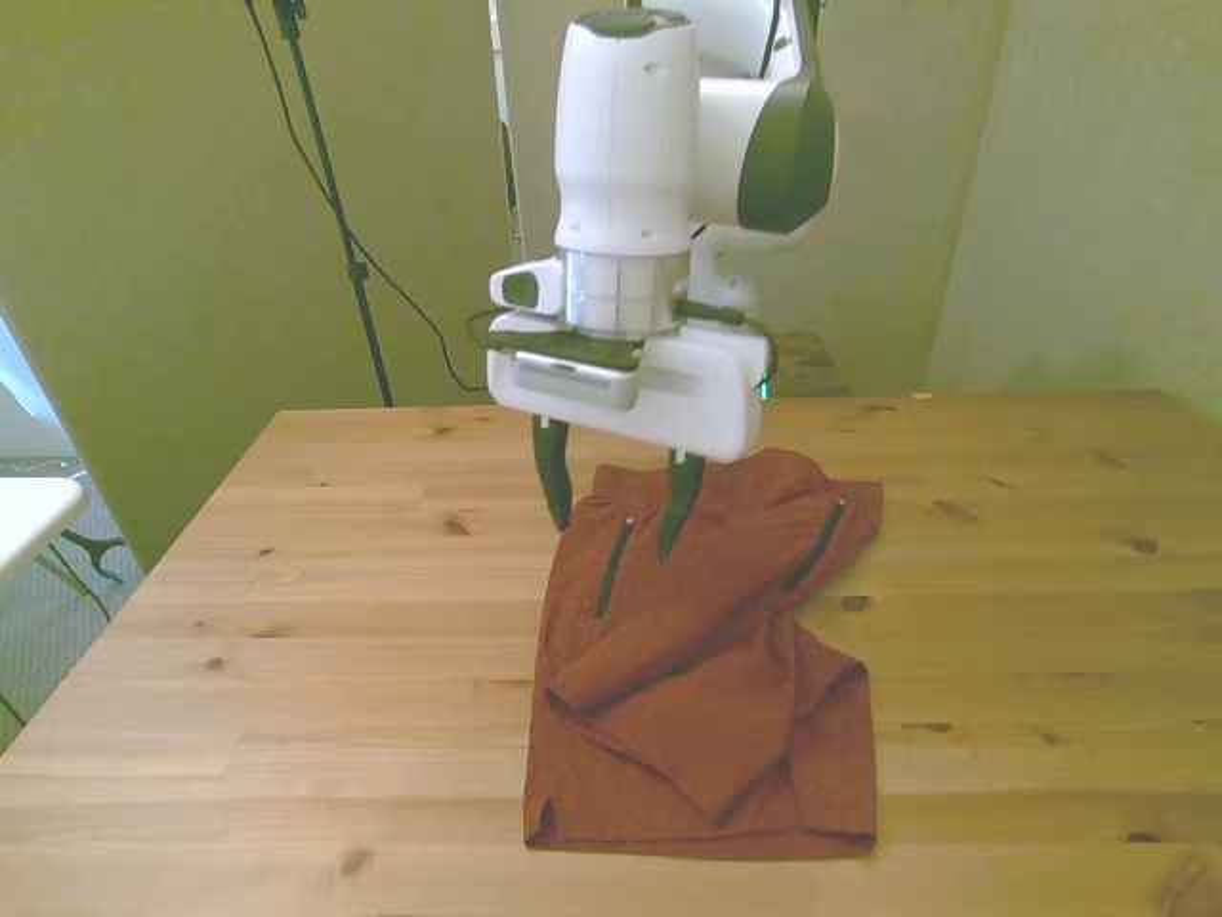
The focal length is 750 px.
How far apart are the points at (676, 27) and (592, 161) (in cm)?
8.4
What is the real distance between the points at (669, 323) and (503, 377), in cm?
13.9
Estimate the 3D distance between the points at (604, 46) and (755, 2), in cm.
24.6
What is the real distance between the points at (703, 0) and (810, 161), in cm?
22.7
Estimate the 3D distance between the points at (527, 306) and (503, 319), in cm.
3.0
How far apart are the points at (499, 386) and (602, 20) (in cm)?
24.9
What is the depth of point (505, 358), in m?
0.545
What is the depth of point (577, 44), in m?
0.419
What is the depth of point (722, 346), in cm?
46.8
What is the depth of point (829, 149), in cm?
48.8
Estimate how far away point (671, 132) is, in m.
0.429
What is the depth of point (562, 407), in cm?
54.3
